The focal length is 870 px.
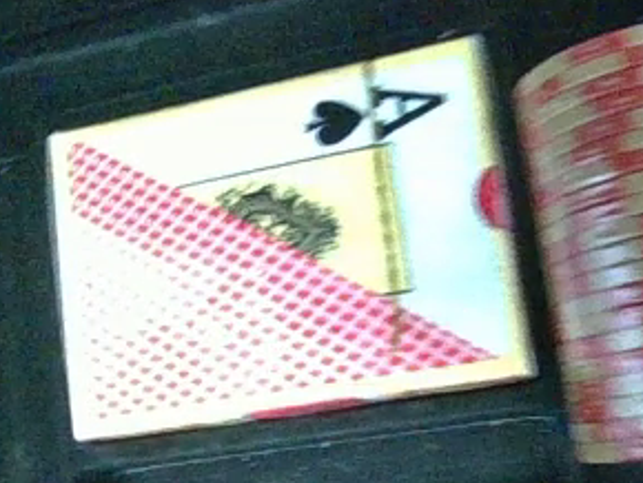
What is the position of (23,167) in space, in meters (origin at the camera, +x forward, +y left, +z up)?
(0.189, 0.063, 0.015)

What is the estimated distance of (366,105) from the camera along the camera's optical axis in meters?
0.17

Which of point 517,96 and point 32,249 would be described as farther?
point 32,249

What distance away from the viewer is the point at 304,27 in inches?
6.67

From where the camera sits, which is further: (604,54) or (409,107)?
(409,107)

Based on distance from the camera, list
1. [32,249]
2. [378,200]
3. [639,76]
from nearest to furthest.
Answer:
[639,76] < [378,200] < [32,249]

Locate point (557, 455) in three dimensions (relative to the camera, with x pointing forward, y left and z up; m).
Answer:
(0.152, -0.042, -0.038)

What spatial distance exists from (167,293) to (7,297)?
3.8 cm

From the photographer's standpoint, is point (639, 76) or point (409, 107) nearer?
point (639, 76)

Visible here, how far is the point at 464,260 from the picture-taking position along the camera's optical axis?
0.16 meters

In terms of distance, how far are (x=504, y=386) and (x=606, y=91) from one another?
0.178 ft

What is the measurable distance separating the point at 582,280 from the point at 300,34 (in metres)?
0.07

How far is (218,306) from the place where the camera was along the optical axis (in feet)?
0.55

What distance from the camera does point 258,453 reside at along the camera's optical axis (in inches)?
6.60

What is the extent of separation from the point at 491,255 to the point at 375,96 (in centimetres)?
3.8

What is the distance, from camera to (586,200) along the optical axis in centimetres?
14.1

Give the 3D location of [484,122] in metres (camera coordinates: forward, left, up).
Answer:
(0.161, -0.030, 0.022)

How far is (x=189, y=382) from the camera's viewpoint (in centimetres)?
16.6

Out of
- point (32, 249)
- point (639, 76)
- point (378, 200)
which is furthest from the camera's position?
point (32, 249)

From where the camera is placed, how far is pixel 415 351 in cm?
15.6

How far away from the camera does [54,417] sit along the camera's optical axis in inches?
6.97

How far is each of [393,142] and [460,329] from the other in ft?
0.12
